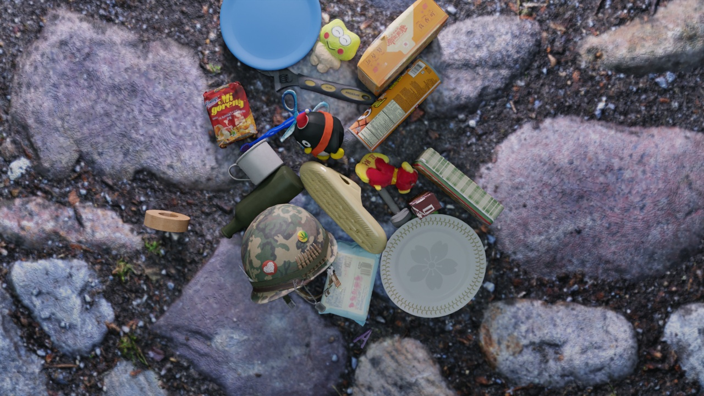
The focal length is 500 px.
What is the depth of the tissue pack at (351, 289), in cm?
113.4
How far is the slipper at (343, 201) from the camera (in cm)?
109.8
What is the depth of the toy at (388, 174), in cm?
109.8
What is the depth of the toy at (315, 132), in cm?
108.5
